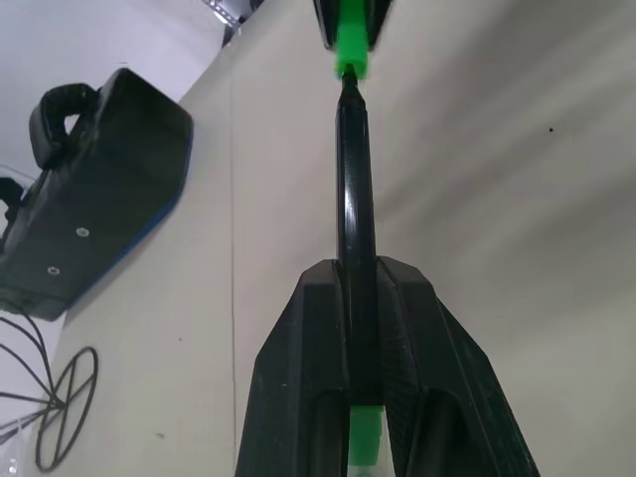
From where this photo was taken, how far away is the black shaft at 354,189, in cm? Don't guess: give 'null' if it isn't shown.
10

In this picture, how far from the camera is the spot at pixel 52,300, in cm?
58

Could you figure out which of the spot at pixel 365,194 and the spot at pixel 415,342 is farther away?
spot at pixel 365,194

